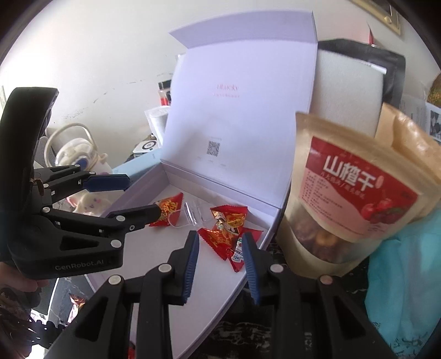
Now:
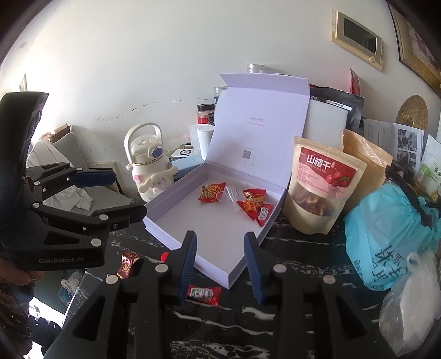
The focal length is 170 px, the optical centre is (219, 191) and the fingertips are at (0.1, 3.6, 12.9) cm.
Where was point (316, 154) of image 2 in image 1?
[345, 154]
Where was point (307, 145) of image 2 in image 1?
[325, 134]
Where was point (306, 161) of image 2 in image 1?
[324, 168]
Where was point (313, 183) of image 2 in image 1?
[334, 216]
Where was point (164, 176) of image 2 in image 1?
[95, 196]
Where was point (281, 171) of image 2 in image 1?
[271, 178]
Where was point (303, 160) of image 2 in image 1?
[317, 165]
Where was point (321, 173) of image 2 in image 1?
[353, 198]
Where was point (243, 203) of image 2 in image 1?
[208, 233]
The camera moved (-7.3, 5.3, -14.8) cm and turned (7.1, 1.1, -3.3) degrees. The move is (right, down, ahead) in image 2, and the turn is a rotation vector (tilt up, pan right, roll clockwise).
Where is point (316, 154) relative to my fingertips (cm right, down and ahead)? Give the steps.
Match in image 1: (345, 154)
Lens distortion: too large to triangulate
Depth by eye: about 25.0 cm
Right of the camera: about 16.5 cm
Down from the camera: about -6.3 cm
From the fingertips = (right, down, depth) - fingertips = (16.5, -6.3, 25.0) - (0.1, 3.6, 12.9) = (16.4, -9.9, 12.1) cm
Between the fingers? no
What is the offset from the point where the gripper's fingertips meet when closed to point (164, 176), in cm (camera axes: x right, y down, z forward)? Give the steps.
Match in image 1: (95, 196)
Lens distortion: too large to triangulate
Depth by eye: about 34.8 cm
Right of the camera: about -11.7 cm
Down from the camera: about -3.2 cm
From the fingertips = (right, down, depth) - fingertips = (-11.7, -3.2, 34.8) - (0.1, 3.6, 12.9) = (-11.8, -6.8, 21.9) cm
Between the fingers? no
